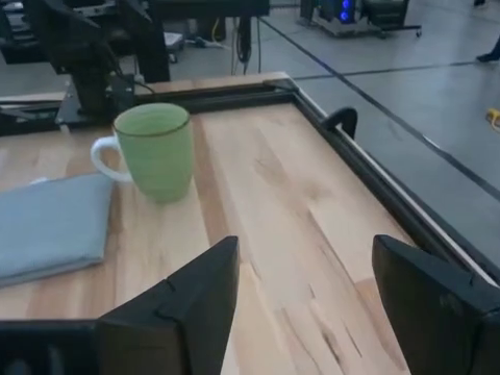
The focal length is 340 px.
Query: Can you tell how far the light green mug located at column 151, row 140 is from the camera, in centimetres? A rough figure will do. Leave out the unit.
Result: 36
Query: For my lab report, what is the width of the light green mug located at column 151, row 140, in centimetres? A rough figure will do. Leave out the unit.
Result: 10
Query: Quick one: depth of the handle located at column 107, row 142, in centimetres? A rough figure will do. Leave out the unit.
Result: 39
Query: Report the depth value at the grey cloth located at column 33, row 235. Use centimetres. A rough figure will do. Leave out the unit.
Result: 36
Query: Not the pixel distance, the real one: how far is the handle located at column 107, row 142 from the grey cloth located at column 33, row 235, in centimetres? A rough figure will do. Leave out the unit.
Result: 13
